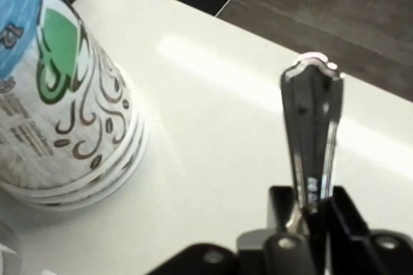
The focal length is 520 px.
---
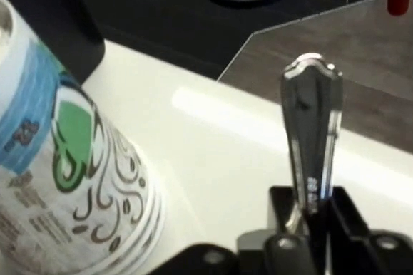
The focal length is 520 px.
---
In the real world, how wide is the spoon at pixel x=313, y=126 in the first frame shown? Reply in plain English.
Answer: A grasp on the spoon at pixel x=313, y=126 in the first frame shown requires a jaw opening of about 1.6 centimeters.
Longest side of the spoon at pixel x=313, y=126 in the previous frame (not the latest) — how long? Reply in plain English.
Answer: The longest measurement of the spoon at pixel x=313, y=126 in the previous frame (not the latest) is around 5.1 centimeters.
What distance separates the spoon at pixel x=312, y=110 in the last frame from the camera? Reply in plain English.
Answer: The distance between the lens and the spoon at pixel x=312, y=110 in the last frame is 16.2 centimeters.
